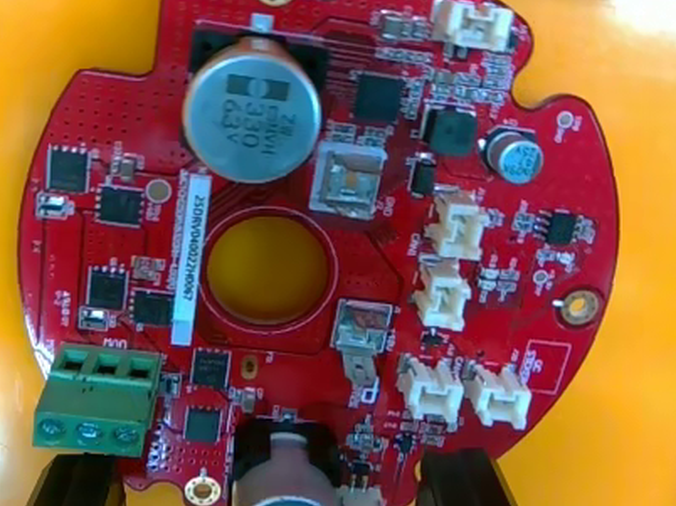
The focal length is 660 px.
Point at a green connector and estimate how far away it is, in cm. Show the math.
Pixel: (89, 399)
Opposite edges: (42, 393), (154, 406)
Apparent size = √((154 − 42)² + (406 − 393)²) = 113 px
Real size ≈ 1.6 cm
Depth = focal length × real size ÷ apparent size = 660 × 1.6 ÷ 113 = 9.3 cm
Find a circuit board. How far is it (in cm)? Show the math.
Pixel: (464, 261)
Opposite edges: (21, 228), (616, 234)
Apparent size = √((616 − 21)² + (234 − 228)²) = 595 px
Real size ≈ 8.9 cm
Depth = focal length × real size ÷ apparent size = 660 × 8.9 ÷ 595 = 9.9 cm
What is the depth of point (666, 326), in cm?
13.1
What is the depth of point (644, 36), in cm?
10.9
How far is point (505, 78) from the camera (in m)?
0.092
